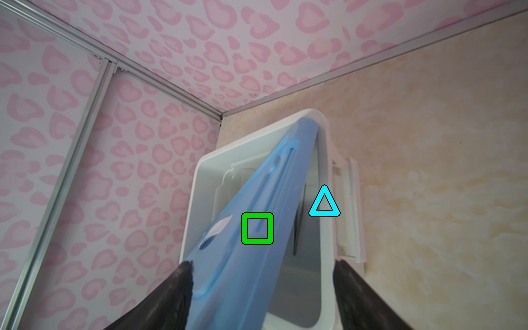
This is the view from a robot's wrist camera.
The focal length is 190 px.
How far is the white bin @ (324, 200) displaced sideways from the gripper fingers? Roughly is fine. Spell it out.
seven centimetres to the right
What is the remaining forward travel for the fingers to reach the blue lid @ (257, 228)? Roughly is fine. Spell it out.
four centimetres
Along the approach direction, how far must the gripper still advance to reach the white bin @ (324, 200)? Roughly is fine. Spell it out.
nine centimetres
